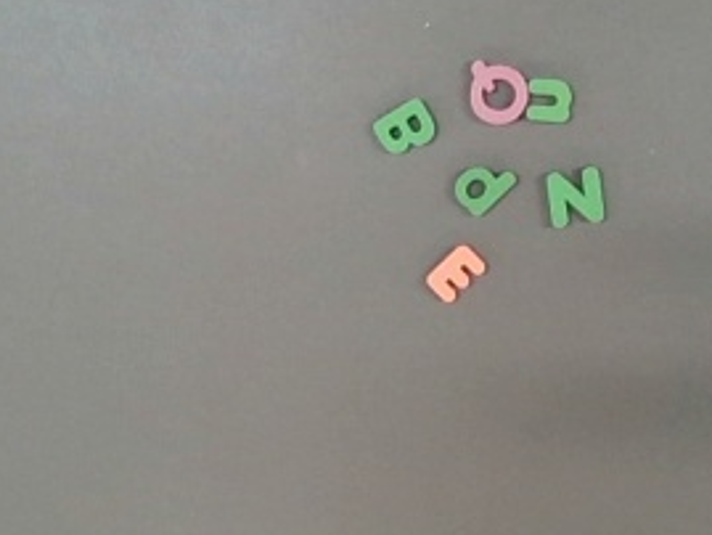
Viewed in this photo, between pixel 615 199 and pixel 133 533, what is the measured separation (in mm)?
358

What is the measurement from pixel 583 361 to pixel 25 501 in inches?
14.03

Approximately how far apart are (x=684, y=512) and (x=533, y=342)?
0.141 m

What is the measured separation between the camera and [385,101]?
58.9 cm

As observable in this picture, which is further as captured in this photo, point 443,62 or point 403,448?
point 403,448

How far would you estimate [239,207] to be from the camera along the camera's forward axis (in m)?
0.606

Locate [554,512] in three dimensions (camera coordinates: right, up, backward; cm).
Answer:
(12.1, -14.9, -61.7)

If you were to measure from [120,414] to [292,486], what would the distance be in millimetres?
114

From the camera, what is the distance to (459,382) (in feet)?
2.002

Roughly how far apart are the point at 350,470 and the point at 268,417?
6.0 centimetres

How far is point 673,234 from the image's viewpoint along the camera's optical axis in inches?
23.06

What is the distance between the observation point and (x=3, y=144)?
612 mm

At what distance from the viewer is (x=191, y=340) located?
62.1cm

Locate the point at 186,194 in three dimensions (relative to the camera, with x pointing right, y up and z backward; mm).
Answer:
(-99, 42, -607)

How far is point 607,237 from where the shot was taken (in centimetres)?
58.9

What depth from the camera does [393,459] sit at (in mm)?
621

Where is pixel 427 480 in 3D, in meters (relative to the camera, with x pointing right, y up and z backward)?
(0.044, -0.130, -0.622)

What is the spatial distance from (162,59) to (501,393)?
0.909 feet

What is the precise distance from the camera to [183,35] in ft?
1.946
